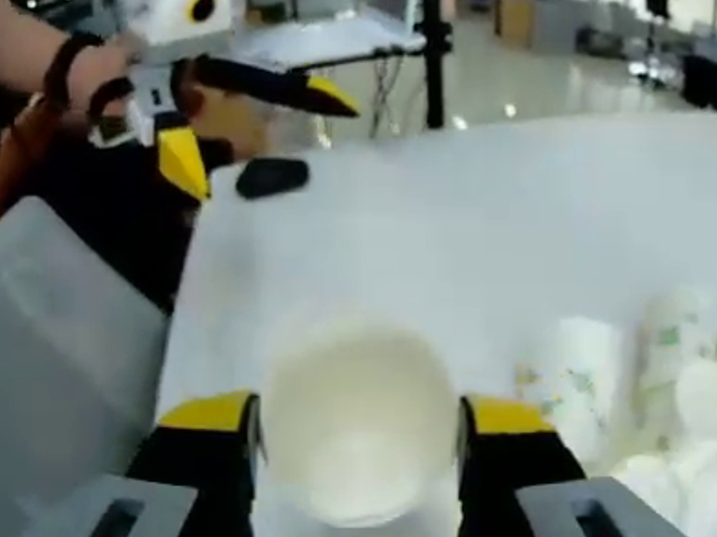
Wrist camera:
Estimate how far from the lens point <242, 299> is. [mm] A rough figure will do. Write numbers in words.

Three hundred forty-six millimetres

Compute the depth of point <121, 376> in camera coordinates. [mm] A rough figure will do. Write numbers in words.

Two hundred seventy-one millimetres

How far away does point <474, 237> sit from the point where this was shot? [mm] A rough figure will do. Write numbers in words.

Three hundred eighty-one millimetres

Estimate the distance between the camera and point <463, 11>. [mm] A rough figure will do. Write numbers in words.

Four thousand three hundred eighty-six millimetres

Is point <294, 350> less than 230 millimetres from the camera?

Yes

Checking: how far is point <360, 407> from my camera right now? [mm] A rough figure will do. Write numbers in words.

One hundred twenty-five millimetres

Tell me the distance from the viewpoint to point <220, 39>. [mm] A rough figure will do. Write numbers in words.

Two hundred fifty-one millimetres

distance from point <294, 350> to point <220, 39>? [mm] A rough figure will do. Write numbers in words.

Two hundred forty-eight millimetres

